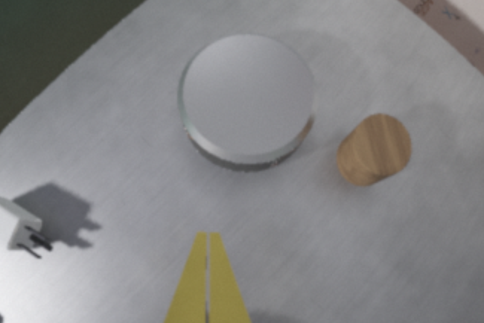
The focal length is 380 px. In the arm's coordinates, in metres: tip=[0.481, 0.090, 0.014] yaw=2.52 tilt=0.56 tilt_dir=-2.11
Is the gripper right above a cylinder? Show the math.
Cylinder: pixel (374, 151)
Going straight down, the gripper lands at: (215, 241)
Gap right in the picture ≈ 0.092 m
Gap up in the picture ≈ 0.047 m
Picture right, in the arm's axes = (cos(yaw), sin(yaw)) = (cos(2.52), sin(2.52)) = (-0.813, 0.582)
Picture up, in the arm's axes = (-sin(yaw), cos(yaw)) = (-0.582, -0.813)
Move = gap right × picture right + gap up × picture up = 0.092 × (-0.813, 0.582) + 0.047 × (-0.582, -0.813) = (-0.102, 0.015) m
Target = tip + move = (0.481, 0.090) + (-0.102, 0.015) = (0.379, 0.105) m
Distance to move = √((-0.102)² + 0.015²) = 0.103 m
Lined up (within 0.02 m)? 0.103 ≥ 0.02, so no
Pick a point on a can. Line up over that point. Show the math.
Can: pixel (247, 101)
Going straight down, the gripper lands at: (215, 241)
Gap right in the picture ≈ 0.019 m
Gap up in the picture ≈ 0.078 m
Picture right, in the arm's axes = (cos(yaw), sin(yaw)) = (cos(2.52), sin(2.52)) = (-0.813, 0.582)
Picture up, in the arm's axes = (-sin(yaw), cos(yaw)) = (-0.582, -0.813)
Move = gap right × picture right + gap up × picture up = 0.019 × (-0.813, 0.582) + 0.078 × (-0.582, -0.813) = (-0.061, -0.052) m
Target = tip + move = (0.481, 0.090) + (-0.061, -0.052) = (0.420, 0.038) m
Distance to move = √((-0.061)² + (-0.052)²) = 0.080 m
Lined up already (within 0.02 m)? 0.080 ≥ 0.02, so no
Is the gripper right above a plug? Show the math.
Plug: pixel (9, 225)
Going straight down, the gripper lands at: (215, 241)
Gap right in the picture ≈ -0.124 m
Gap up in the picture ≈ 0.001 m
Picture right, in the arm's axes = (cos(yaw), sin(yaw)) = (cos(2.52), sin(2.52)) = (-0.813, 0.582)
Picture up, in the arm's axes = (-sin(yaw), cos(yaw)) = (-0.582, -0.813)
Move = gap right × picture right + gap up × picture up = -0.124 × (-0.813, 0.582) + 0.001 × (-0.582, -0.813) = (0.100, -0.073) m
Target = tip + move = (0.481, 0.090) + (0.100, -0.073) = (0.581, 0.017) m
Distance to move = √(0.100² + (-0.073)²) = 0.124 m
Lined up (within 0.02 m)? 0.124 ≥ 0.02, so no
